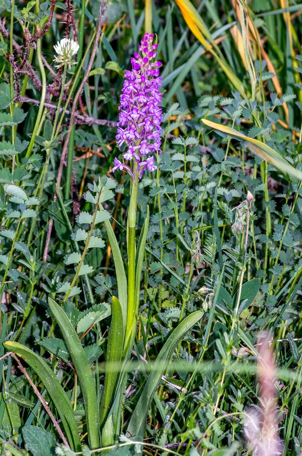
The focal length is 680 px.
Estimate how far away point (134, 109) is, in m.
0.474
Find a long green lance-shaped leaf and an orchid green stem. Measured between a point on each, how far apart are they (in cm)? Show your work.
Long green lance-shaped leaf: at (138, 281), depth: about 50.8 cm
Orchid green stem: at (131, 262), depth: about 49.3 cm
Offset in the image plane: about 1.6 cm
Depth offset = 50.8 - 49.3 = 1.5 cm
Total distance = sqrt(offset in the image plane^2 + depth offset^2) = sqrt(1.6^2 + 1.5^2) = 2.2 cm
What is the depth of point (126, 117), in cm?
47.8
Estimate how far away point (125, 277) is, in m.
0.505
